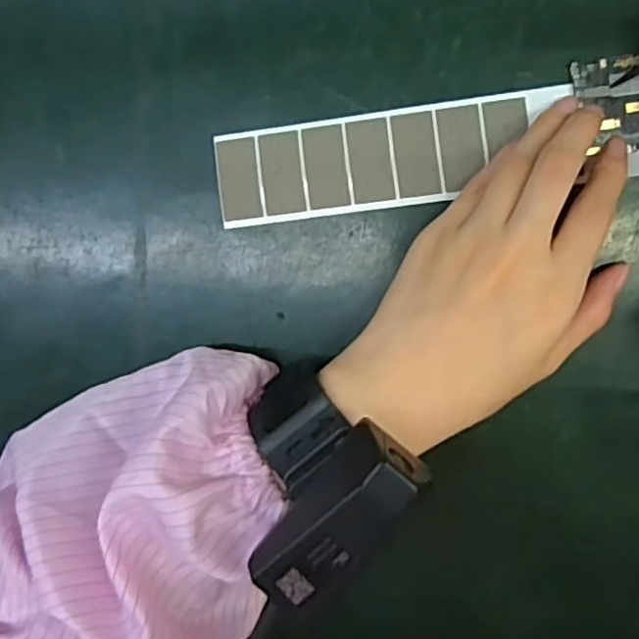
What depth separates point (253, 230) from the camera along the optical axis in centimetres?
32.6

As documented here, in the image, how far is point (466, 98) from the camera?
0.998ft

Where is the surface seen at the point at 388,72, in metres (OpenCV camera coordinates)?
(0.033, -0.120, 0.306)

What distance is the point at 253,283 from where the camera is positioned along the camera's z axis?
0.328m

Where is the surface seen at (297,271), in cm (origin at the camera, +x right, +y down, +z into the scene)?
(-1.1, -2.4, 32.5)

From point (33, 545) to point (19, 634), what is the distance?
0.105ft

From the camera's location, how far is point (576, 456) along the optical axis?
0.322 meters

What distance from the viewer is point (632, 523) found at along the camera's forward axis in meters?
0.321

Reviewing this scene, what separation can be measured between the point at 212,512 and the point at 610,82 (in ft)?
0.829

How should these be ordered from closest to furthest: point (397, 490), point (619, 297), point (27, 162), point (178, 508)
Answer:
1. point (397, 490)
2. point (178, 508)
3. point (619, 297)
4. point (27, 162)

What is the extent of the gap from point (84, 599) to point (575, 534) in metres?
0.214

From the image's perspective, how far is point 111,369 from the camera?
1.121 feet

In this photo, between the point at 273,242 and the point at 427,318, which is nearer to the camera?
the point at 427,318

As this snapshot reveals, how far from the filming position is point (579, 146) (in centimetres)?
26.9

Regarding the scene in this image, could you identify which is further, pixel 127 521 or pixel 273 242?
pixel 273 242

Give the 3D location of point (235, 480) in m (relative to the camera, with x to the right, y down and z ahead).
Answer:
(-0.034, 0.063, 0.280)

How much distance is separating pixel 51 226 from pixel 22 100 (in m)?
0.069

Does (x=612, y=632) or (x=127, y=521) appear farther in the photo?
(x=612, y=632)

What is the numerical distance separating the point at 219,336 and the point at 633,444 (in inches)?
7.90

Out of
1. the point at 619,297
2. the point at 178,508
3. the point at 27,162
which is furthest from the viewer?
the point at 27,162

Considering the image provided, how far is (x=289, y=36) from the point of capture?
0.310m

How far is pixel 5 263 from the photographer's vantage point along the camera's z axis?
343 millimetres

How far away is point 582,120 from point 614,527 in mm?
185
